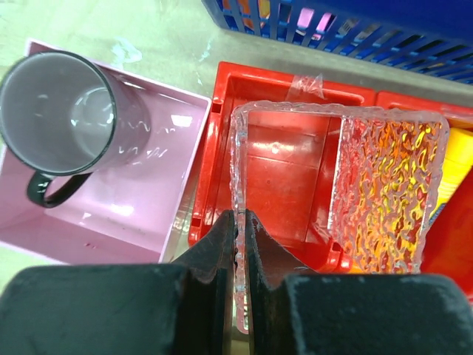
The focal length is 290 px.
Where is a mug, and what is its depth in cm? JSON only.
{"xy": [75, 121], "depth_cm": 29.1}
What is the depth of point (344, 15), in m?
0.194
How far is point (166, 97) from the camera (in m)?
0.291
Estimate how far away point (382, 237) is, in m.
0.160
